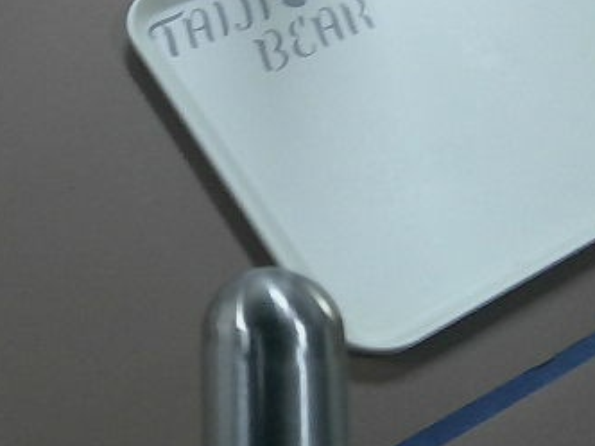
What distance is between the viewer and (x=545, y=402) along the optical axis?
0.392 metres

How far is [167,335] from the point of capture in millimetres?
390

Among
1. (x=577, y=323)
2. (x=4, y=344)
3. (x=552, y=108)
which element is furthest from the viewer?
(x=552, y=108)

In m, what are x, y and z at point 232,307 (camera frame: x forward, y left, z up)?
(0.124, 0.010, -0.013)

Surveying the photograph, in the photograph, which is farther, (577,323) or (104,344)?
(577,323)

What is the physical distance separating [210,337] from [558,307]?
0.325 meters

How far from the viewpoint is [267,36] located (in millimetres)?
500

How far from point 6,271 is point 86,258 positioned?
40 mm

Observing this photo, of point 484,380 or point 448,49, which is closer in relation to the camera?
point 484,380

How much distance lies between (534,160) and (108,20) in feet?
0.853

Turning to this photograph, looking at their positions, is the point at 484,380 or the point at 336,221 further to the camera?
the point at 336,221

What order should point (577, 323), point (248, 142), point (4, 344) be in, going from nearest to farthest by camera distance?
point (4, 344) < point (577, 323) < point (248, 142)

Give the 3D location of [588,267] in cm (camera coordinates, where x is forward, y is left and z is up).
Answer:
(43.3, -14.5, -2.2)

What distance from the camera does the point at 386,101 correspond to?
0.480 m

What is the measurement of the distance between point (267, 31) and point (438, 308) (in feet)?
0.661

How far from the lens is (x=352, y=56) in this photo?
0.498 m

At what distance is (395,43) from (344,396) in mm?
407

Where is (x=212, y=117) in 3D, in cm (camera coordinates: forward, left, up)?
(46.2, 4.8, 5.9)

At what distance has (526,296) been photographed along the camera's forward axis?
1.379ft

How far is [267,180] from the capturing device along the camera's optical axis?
0.442 m

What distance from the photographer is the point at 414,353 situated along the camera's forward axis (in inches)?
15.66

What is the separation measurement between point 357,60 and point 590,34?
0.145m

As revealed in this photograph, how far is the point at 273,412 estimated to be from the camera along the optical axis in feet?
0.384
